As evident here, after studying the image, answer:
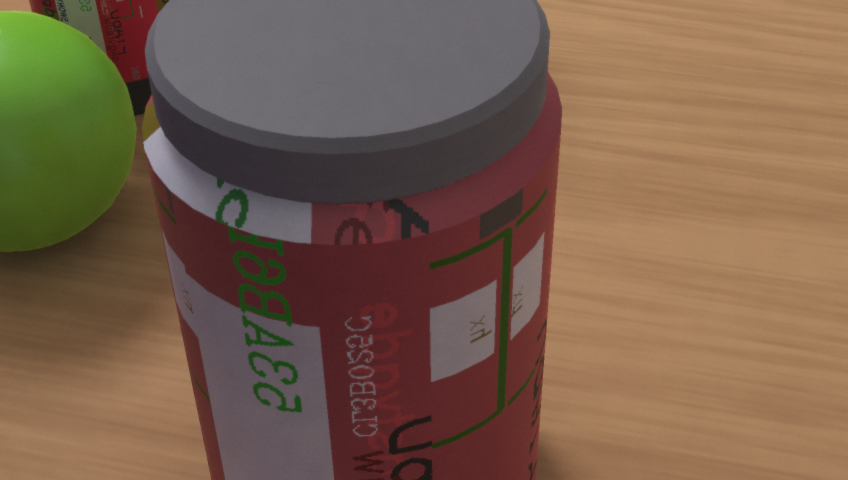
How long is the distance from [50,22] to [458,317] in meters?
0.205

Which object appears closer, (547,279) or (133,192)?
(547,279)

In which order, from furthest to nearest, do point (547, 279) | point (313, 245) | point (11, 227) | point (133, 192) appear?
1. point (133, 192)
2. point (11, 227)
3. point (547, 279)
4. point (313, 245)

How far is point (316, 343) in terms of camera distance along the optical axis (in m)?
0.241

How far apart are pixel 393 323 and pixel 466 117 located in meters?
0.044

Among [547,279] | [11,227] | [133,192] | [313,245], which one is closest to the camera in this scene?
[313,245]

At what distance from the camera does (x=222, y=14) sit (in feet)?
0.808

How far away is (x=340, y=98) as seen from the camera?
0.224 meters

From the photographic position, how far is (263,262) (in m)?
0.230

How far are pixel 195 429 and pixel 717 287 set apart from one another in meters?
0.166

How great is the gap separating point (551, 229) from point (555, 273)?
13.2cm

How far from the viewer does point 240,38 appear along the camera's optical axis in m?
0.239

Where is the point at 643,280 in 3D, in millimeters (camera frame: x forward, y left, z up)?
(390, -69, -13)

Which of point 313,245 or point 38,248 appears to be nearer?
point 313,245

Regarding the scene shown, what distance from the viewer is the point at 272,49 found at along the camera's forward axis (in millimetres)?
236

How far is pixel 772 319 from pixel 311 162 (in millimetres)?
207

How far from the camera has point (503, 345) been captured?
10.22 inches

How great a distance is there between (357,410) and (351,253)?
0.043 m

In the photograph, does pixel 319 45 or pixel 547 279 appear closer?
pixel 319 45

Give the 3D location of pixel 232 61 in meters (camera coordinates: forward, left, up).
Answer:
(0.233, 0.036, 0.034)

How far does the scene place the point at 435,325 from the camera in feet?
0.794

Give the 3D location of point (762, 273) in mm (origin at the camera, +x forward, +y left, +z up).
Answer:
(392, -107, -11)

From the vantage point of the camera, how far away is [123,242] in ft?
1.337
